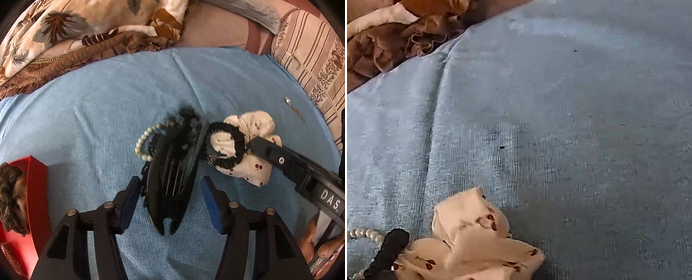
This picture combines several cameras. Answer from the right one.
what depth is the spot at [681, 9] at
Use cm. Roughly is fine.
22 cm

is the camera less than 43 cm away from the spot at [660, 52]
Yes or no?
Yes

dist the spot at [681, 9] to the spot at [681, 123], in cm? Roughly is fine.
13 cm

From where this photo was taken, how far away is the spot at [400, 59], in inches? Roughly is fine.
14 in

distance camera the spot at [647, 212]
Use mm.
129 mm

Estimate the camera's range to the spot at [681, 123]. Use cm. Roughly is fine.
15 cm

